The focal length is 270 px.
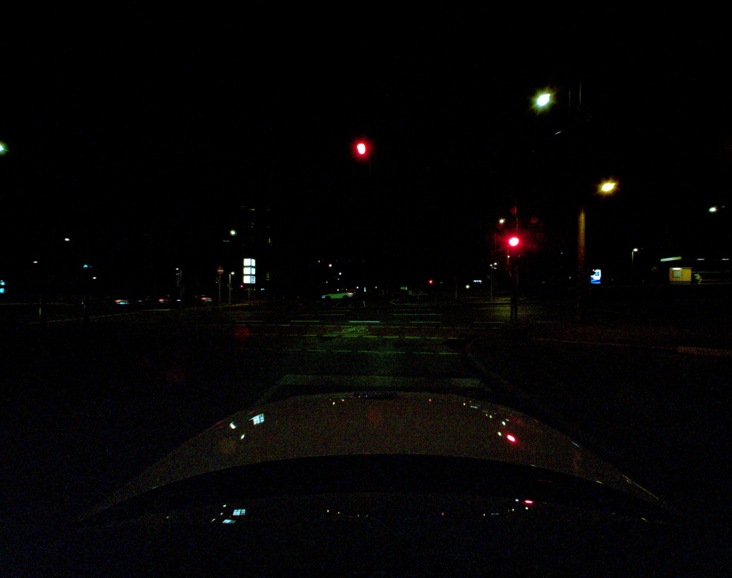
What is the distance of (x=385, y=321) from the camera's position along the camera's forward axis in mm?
13643

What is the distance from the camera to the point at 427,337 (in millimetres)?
8940

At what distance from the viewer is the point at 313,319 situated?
14.3 metres

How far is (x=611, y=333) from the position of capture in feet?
27.1

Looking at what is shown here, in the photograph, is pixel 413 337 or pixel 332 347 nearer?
pixel 332 347

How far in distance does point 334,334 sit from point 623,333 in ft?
29.3

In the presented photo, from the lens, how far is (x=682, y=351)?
19.2 ft

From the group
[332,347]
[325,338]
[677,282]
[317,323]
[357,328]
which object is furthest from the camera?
[677,282]

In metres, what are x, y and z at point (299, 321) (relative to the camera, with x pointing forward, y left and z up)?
(13.74, 3.60, -1.68)

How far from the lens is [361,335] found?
367 inches

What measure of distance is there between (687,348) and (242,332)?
1229 cm

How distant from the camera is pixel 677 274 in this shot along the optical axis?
104 ft

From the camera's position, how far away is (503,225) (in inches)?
1931

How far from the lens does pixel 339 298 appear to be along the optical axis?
4029 centimetres

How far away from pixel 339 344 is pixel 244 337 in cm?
342

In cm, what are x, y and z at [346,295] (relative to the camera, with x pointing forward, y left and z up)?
(4020, 367, -116)

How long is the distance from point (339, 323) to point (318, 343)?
16.0ft

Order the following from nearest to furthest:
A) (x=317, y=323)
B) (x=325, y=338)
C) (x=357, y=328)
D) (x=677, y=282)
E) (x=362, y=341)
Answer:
(x=362, y=341) → (x=325, y=338) → (x=357, y=328) → (x=317, y=323) → (x=677, y=282)

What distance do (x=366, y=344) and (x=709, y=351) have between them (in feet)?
24.6

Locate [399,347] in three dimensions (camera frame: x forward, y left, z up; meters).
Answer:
(7.34, -0.75, -1.60)

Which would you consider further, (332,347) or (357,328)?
(357,328)

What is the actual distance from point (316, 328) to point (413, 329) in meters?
3.85

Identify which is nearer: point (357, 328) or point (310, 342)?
point (310, 342)
